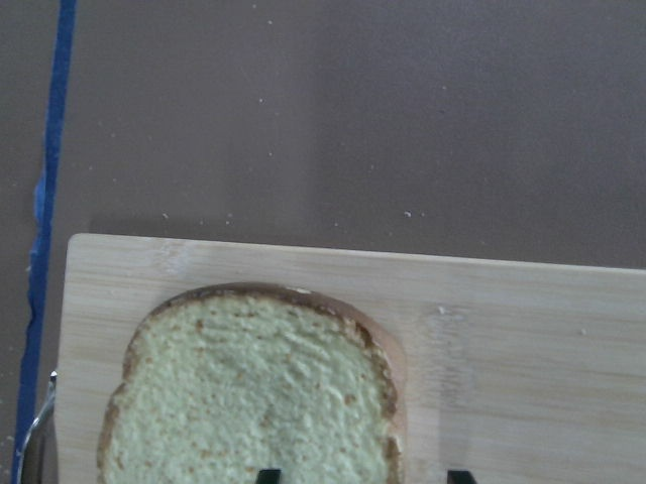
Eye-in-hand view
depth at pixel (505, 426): 0.17 m
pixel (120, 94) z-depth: 0.22 m
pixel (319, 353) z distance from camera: 0.16 m
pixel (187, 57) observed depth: 0.22 m
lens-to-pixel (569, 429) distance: 0.16 m
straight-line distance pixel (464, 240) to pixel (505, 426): 0.07 m
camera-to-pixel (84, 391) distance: 0.20 m
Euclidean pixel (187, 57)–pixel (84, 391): 0.16 m
